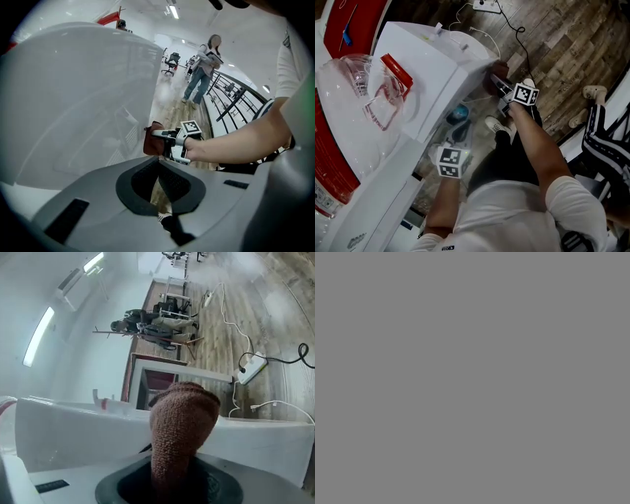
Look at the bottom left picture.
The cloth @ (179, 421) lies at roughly 7 centimetres from the camera.
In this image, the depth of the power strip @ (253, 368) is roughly 50 centimetres.
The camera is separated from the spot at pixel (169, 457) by 7 centimetres.
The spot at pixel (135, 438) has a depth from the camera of 12 centimetres.
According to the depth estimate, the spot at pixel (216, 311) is 115 centimetres from the camera.
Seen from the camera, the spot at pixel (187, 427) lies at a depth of 7 centimetres.
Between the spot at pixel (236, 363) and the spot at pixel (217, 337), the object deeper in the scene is the spot at pixel (217, 337).
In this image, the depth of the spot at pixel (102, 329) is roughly 305 centimetres.
